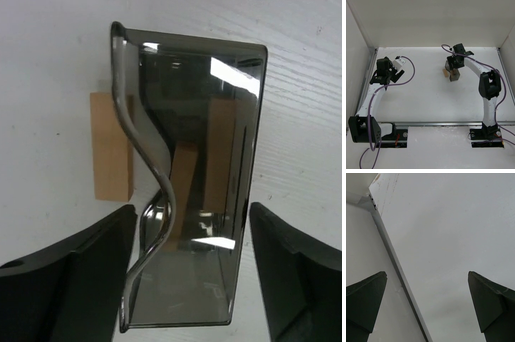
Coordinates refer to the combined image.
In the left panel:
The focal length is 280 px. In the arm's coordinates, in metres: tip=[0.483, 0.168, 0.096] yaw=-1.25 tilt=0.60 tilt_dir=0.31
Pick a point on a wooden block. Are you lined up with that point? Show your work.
Wooden block: at (110, 146)
Where the gripper would land if it went straight down: (195, 175)
Offset right in the picture ~ -0.057 m
Offset up in the picture ~ 0.026 m
Picture right, in the arm's axes = (cos(yaw), sin(yaw)) = (cos(-1.25), sin(-1.25)) = (0.315, -0.949)
Picture up, in the arm's axes = (-sin(yaw), cos(yaw)) = (0.949, 0.315)
Move = offset right * picture right + offset up * picture up = -0.057 * (0.315, -0.949) + 0.026 * (0.949, 0.315) = (0.007, 0.062) m
Goal = tip + move = (0.483, 0.168) + (0.007, 0.062) = (0.490, 0.230) m
Length of the move = sqrt(0.007**2 + 0.062**2) = 0.062 m
Lined up (within 0.02 m)? 0.062 >= 0.02, so no
